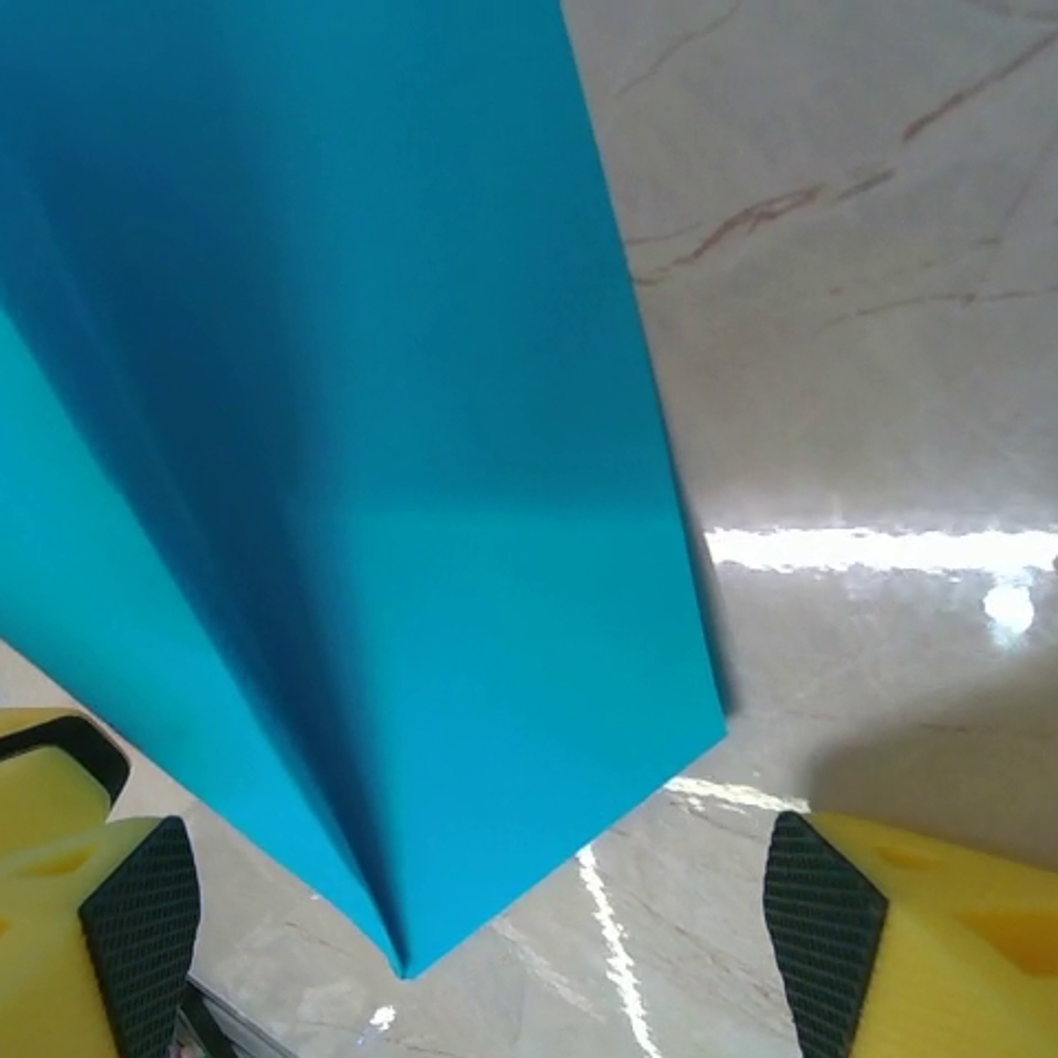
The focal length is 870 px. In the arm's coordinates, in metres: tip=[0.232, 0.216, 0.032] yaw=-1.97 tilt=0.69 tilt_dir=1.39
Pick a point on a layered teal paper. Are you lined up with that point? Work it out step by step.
Layered teal paper: pixel (214, 314)
Going straight down, the gripper lands at: (597, 729)
Gap right in the image ≈ -0.061 m
Gap up in the image ≈ 0.041 m
Image right, in the arm's axes = (cos(yaw), sin(yaw)) = (cos(-1.97), sin(-1.97)) = (-0.389, -0.921)
Image up, in the arm's axes = (-sin(yaw), cos(yaw)) = (0.921, -0.389)
Move = gap right × image right + gap up × image up = -0.061 × (-0.389, -0.921) + 0.041 × (0.921, -0.389) = (0.061, 0.040) m
New position = tip + move = (0.232, 0.216) + (0.061, 0.040) = (0.293, 0.256) m
Distance to move = √(0.061² + 0.040²) = 0.073 m
Lined up (within 0.02 m)? 0.073 ≥ 0.02, so no
